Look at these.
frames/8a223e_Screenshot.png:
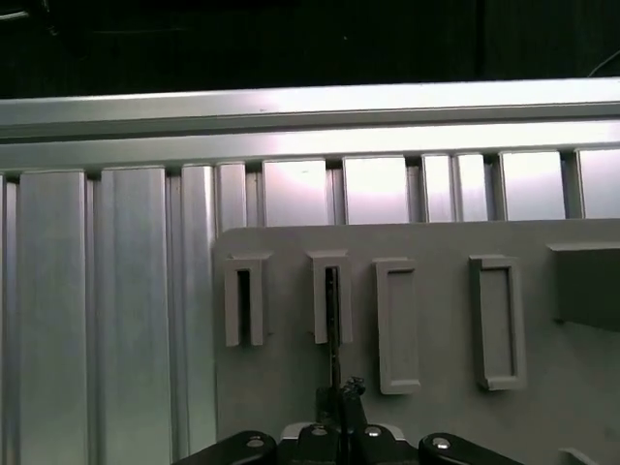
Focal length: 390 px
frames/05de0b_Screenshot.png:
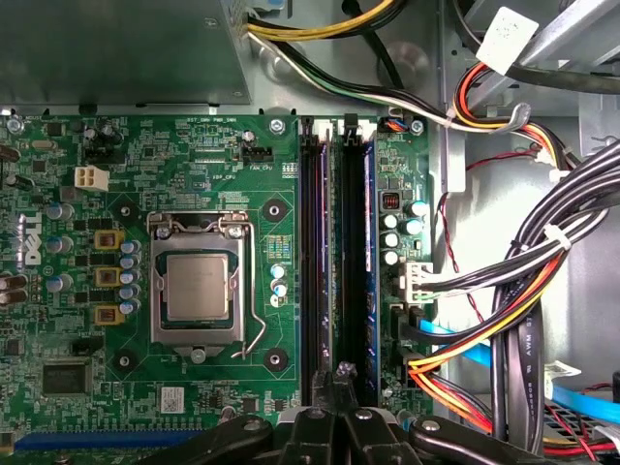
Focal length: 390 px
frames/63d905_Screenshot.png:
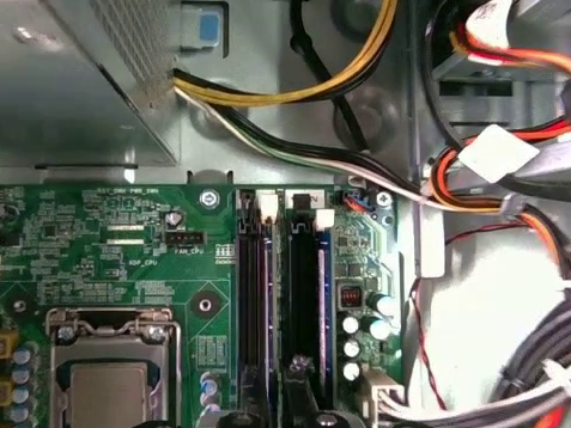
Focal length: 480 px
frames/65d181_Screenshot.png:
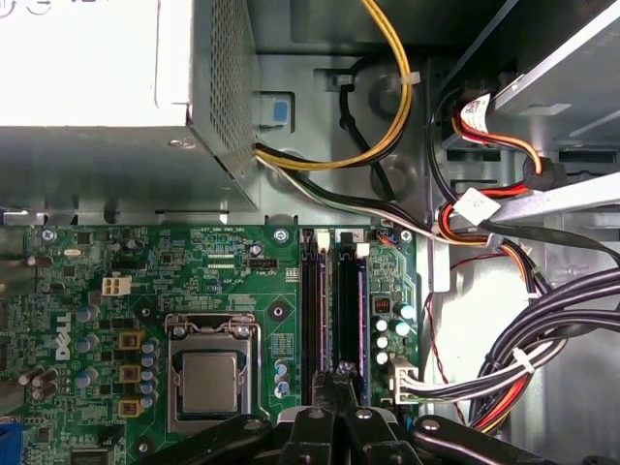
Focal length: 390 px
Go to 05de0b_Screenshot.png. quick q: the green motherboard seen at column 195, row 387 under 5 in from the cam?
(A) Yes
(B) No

(B) No

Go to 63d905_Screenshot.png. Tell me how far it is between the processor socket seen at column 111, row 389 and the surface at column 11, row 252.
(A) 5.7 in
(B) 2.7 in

(B) 2.7 in

